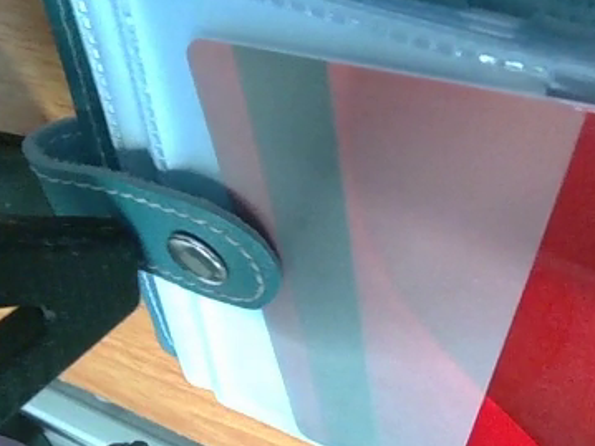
distance camera the point at (252, 269)
A rough figure will do. Write numbers in words. Answer: nine centimetres
Looking at this photo, would you say the point at (541, 312) is nearer to the camera than the point at (261, 329)? True or false? Answer: true
Along the viewing direction, how far away is the point at (590, 252)? A rough figure will do. Write numbers in words. Answer: six centimetres
Checking: how far is the point at (224, 297) from my camera right now? A rough figure will do. Write numbers in words. Answer: ten centimetres
Depth to the point at (304, 286), please. A rough figure will do. Write numbers in words. Answer: nine centimetres
How far off is the point at (224, 297) from the point at (590, 252)? A rough figure will do. Write numbers in words. Answer: five centimetres
How distant is the point at (314, 257) from the point at (541, 312)? A rough figure will do. Write numbers in words. Answer: three centimetres
